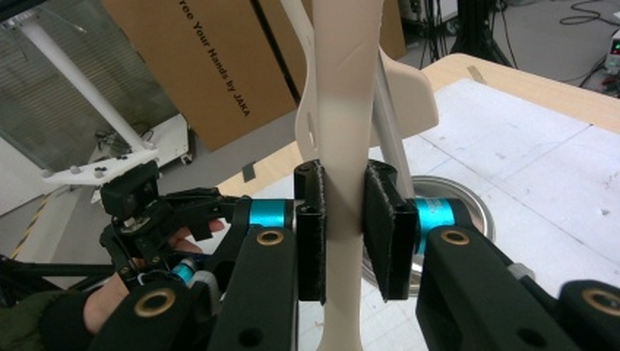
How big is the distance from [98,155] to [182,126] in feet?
1.924

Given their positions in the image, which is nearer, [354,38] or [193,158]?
[354,38]

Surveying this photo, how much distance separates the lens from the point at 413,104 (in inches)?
11.14

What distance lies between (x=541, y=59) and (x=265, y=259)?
1974 mm

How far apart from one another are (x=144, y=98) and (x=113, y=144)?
0.490m

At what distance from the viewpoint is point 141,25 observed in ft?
4.959

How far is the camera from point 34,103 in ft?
7.134

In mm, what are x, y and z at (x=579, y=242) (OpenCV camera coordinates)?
(226, 57, 265)

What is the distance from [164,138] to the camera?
2212 millimetres

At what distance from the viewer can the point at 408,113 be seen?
0.942ft

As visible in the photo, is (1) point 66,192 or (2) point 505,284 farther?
(1) point 66,192

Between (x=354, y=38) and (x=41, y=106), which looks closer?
(x=354, y=38)

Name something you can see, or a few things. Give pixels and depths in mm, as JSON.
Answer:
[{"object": "handle", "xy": [344, 205], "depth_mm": 98}]

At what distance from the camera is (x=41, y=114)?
2.224 metres

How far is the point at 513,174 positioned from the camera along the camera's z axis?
33.6 centimetres

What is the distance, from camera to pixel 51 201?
7.655ft

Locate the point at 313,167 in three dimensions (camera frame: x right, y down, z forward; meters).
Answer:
(0.001, -0.002, 0.096)

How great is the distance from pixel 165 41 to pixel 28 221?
66.99 inches
